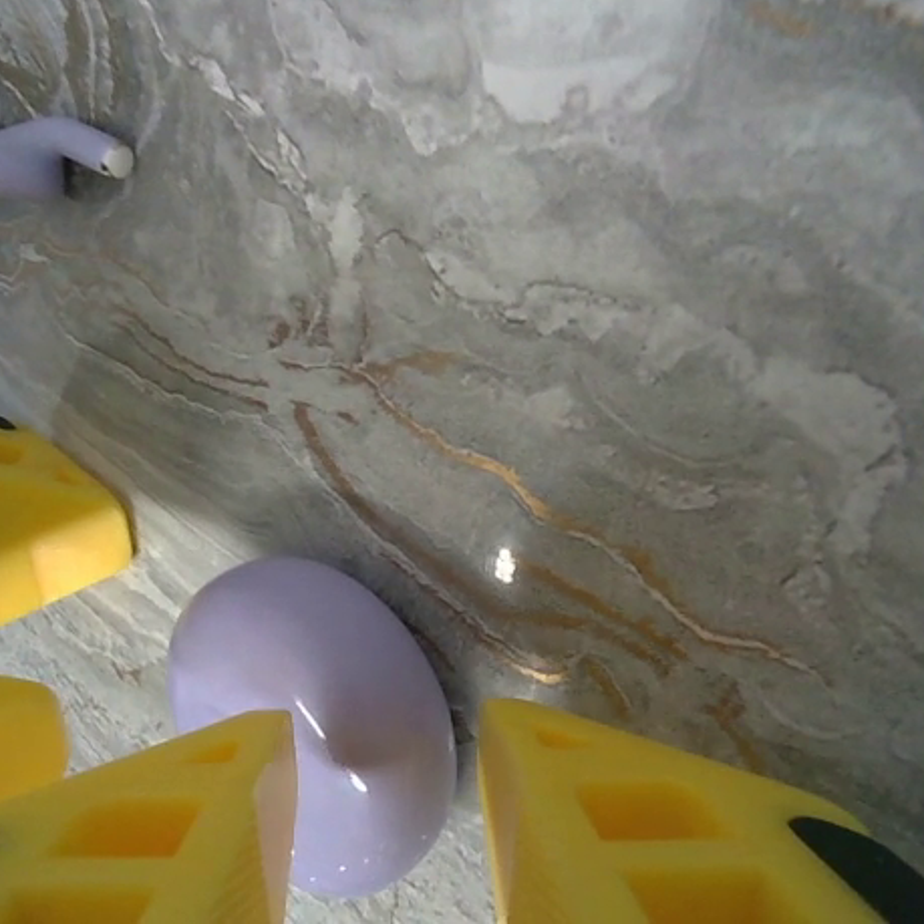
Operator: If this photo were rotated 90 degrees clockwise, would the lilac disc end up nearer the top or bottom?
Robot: top
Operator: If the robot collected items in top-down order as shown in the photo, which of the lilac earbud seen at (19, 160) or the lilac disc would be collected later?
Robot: the lilac disc
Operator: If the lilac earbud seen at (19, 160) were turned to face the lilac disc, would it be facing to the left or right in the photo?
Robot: right
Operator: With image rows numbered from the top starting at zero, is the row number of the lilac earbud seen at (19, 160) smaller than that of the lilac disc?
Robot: yes
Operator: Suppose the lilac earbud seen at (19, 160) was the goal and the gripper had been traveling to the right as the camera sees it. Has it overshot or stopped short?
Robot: overshot
